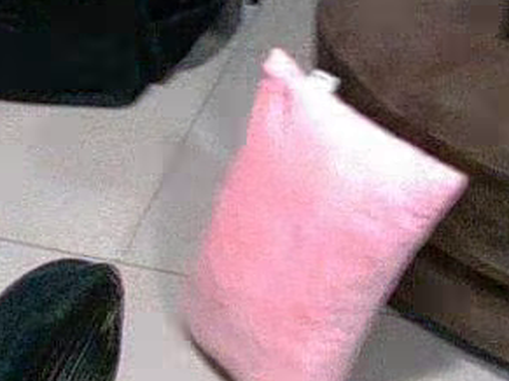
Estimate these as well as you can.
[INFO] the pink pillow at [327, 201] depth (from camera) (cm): 69.1
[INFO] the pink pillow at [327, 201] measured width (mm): 212
